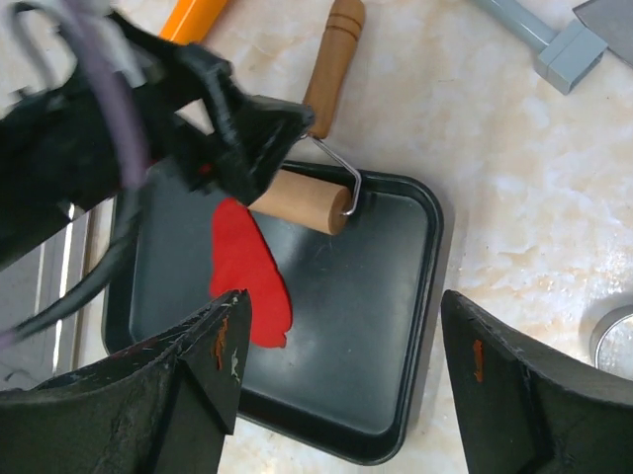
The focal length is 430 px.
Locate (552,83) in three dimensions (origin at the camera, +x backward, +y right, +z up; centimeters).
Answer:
(-29.5, 17.1, 11.2)

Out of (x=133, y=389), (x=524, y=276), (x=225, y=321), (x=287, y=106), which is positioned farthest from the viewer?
(x=524, y=276)

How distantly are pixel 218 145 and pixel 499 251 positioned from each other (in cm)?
21.9

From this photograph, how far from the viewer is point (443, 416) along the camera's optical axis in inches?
13.47

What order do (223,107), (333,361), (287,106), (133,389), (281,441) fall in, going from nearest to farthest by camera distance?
(133,389) < (223,107) < (287,106) < (333,361) < (281,441)

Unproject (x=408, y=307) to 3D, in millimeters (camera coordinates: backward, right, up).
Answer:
(-352, 78, -59)

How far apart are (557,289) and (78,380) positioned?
31.4 cm

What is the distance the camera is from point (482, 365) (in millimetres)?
100

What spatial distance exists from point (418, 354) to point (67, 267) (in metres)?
0.43

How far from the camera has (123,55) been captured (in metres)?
0.21

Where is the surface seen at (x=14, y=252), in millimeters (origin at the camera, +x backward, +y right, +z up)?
(-216, -143, -7)

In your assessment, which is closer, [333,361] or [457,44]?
[457,44]

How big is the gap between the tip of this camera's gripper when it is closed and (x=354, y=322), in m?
0.23

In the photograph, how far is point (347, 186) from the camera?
370 millimetres

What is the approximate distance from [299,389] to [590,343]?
9.86 inches

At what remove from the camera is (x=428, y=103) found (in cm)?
34.0

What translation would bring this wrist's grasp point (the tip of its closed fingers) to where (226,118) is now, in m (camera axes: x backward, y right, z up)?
(-0.073, -0.055, 0.081)

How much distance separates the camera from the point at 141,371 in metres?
0.08

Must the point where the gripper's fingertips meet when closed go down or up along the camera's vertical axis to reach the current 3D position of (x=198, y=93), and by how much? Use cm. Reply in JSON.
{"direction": "up", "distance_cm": 9.3}

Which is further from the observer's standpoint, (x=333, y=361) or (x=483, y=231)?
(x=333, y=361)

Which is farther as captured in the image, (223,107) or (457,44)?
(457,44)

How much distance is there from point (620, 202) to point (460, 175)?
114 millimetres

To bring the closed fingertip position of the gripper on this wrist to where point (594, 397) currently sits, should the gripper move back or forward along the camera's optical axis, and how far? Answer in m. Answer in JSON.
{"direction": "back", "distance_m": 0.092}

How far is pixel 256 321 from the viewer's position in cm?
41.8

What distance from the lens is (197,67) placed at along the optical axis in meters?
0.20

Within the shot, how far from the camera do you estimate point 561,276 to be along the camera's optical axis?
0.982 feet

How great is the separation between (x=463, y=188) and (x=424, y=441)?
214 mm
